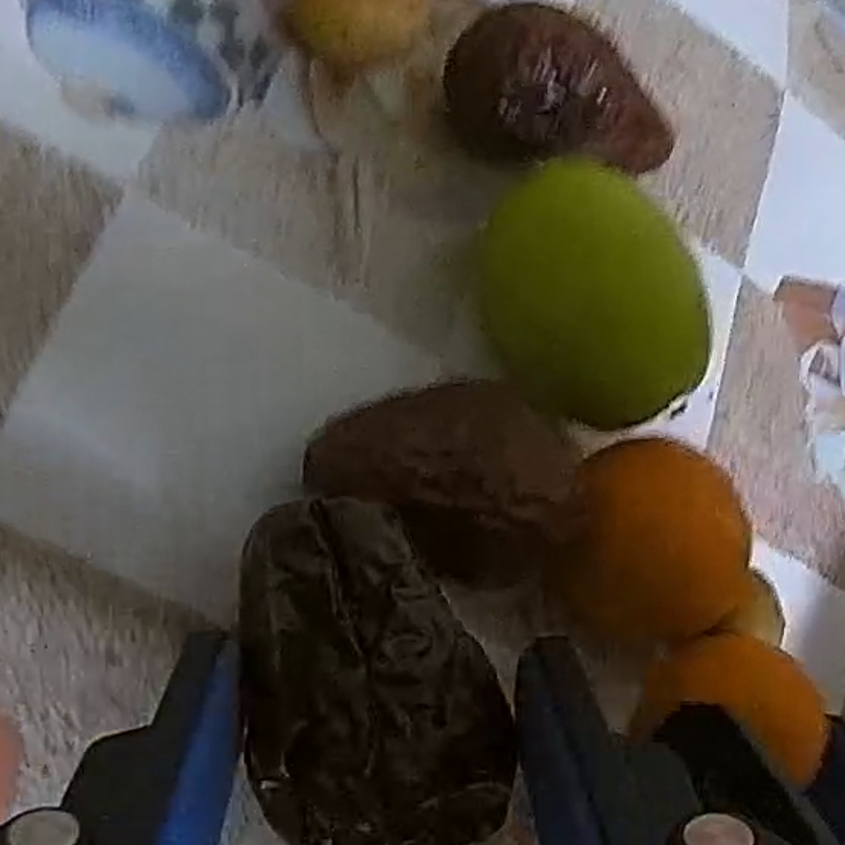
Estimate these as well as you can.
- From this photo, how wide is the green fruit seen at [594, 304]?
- 3.9 centimetres
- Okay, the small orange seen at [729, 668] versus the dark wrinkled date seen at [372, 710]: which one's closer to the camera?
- the dark wrinkled date
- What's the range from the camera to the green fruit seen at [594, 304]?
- 15.6 centimetres
